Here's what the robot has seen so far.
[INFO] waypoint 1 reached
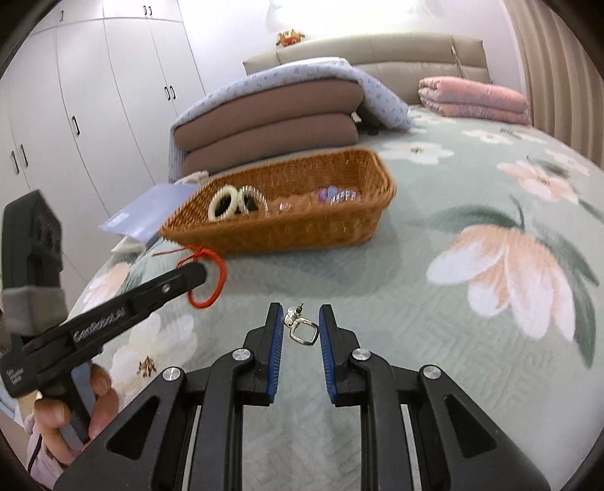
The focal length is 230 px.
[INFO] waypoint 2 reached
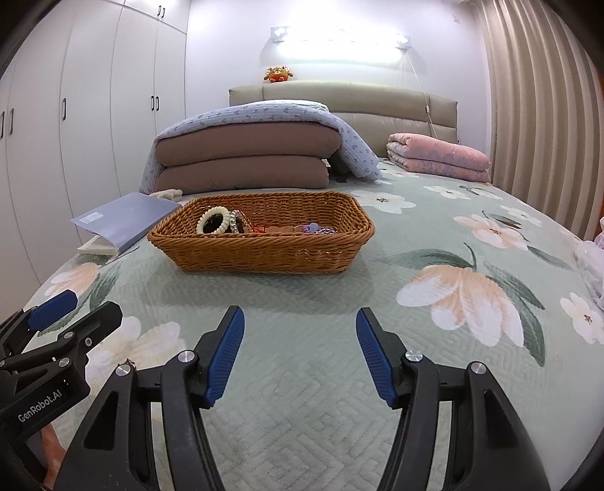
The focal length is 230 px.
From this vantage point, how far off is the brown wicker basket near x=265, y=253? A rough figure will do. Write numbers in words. Two hundred sixty-five millimetres.
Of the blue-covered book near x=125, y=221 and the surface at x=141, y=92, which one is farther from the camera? The surface at x=141, y=92.
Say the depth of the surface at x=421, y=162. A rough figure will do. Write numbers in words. One thousand one hundred eleven millimetres.
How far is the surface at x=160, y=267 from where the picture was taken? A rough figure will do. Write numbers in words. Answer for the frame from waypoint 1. Three hundred twenty-four millimetres.
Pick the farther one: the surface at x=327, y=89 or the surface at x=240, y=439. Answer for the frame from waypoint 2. The surface at x=327, y=89.
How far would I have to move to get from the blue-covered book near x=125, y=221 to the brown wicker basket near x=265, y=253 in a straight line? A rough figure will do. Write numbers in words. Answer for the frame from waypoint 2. Three hundred eighty-six millimetres.
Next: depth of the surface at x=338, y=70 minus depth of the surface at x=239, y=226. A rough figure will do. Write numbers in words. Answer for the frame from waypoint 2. One thousand one hundred sixty-six millimetres.
